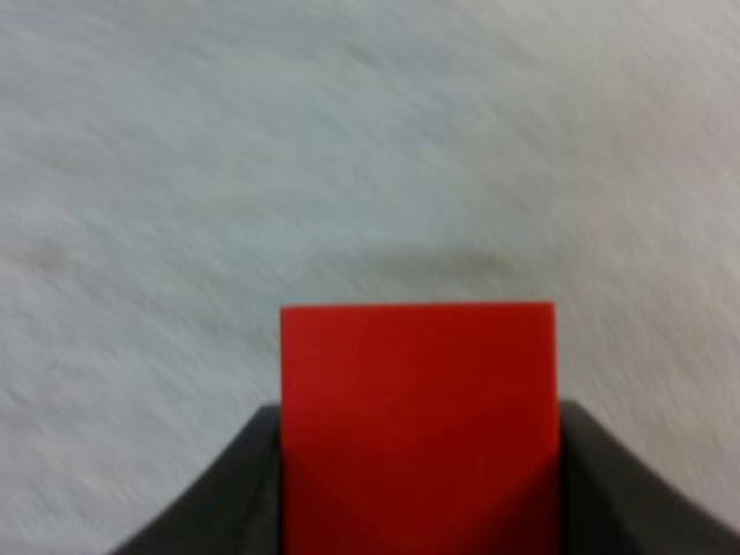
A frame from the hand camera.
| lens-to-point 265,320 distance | 12 in |
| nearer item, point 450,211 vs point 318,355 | point 318,355 |
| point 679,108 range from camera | 13 in |
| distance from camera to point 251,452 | 4 in |
